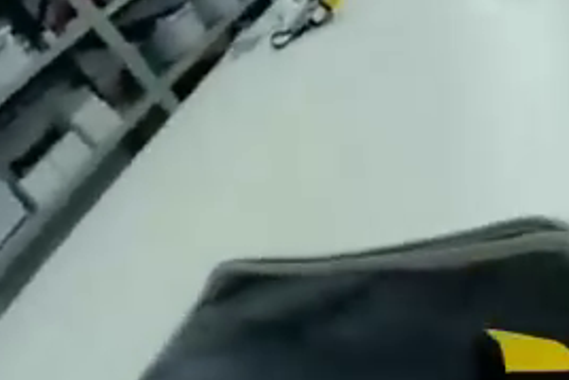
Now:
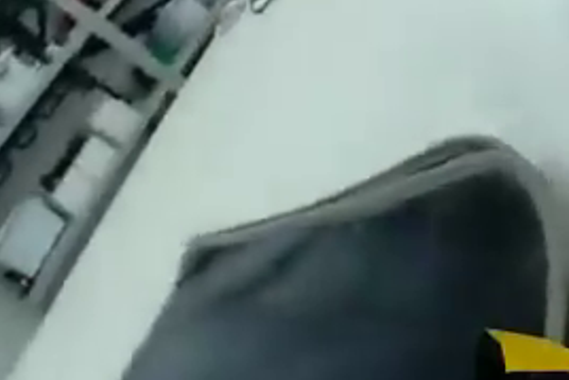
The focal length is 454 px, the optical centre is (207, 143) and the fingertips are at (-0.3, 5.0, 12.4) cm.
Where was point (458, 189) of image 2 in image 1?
[525, 260]
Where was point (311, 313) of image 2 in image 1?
[366, 356]
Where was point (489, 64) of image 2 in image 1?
[549, 153]
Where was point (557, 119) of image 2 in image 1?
out of view
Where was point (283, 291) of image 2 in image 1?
[344, 329]
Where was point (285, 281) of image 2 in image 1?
[341, 321]
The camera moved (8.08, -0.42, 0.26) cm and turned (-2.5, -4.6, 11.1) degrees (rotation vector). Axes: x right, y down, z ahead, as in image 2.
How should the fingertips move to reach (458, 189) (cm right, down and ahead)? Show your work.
Match in image 1: (525, 260)
Lens distortion: too large to triangulate
Depth by eye ≈ 16.9 cm
Right of the camera ≈ 10.5 cm
Down from the camera ≈ 1.9 cm
From the fingertips = (right, down, depth) − fingertips = (10.5, 1.9, 16.9) − (-0.3, 5.0, 12.4) = (10.8, -3.1, 4.5) cm
Between the fingers? no
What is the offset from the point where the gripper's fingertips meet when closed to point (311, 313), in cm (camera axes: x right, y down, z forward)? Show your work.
Match in image 1: (366, 356)
Lens distortion: too large to triangulate
Depth by eye ≈ 22.4 cm
Right of the camera ≈ 5.5 cm
Down from the camera ≈ 9.0 cm
From the fingertips = (right, down, depth) − fingertips = (5.5, 9.0, 22.4) − (-0.3, 5.0, 12.4) = (5.8, 4.0, 10.0) cm
Between the fingers? no
